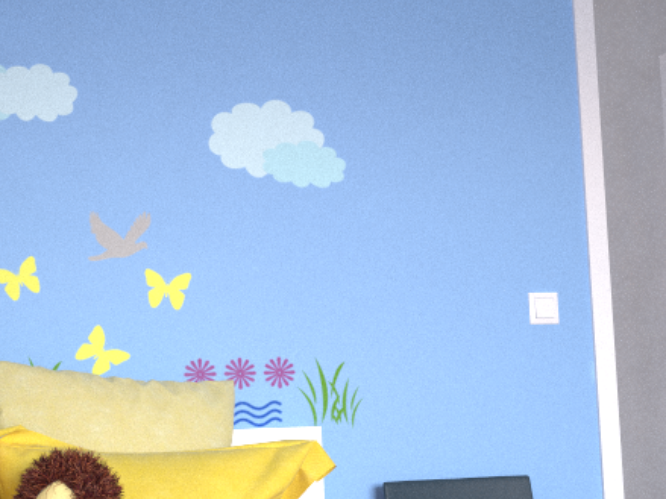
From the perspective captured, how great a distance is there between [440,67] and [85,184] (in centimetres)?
96

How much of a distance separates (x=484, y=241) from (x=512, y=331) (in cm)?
23

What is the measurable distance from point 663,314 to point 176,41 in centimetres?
258

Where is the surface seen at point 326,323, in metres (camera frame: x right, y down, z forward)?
(-0.02, 0.18, 3.24)

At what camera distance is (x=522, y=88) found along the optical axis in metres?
3.51

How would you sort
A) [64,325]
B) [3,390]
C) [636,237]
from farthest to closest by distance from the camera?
[636,237]
[64,325]
[3,390]

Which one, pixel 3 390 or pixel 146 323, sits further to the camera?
pixel 146 323

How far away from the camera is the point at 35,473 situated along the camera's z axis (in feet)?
7.20

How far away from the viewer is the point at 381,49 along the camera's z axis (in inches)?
134

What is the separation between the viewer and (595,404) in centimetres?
344

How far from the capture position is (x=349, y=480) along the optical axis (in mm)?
3202

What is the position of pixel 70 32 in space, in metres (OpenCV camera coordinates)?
(-0.62, -0.51, 3.15)

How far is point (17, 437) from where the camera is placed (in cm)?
246

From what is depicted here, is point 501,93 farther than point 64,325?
Yes

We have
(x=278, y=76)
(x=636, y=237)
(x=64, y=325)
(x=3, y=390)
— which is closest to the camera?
(x=3, y=390)

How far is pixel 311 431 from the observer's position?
3.10 m

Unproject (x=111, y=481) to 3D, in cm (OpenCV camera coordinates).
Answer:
(-37, 39, 222)

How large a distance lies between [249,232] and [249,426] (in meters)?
0.46

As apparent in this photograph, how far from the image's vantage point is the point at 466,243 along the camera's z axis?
3394mm

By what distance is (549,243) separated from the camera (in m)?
3.47

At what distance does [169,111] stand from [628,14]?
2723mm

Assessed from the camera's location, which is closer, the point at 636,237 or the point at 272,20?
the point at 272,20

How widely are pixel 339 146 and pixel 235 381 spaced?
2.09 feet
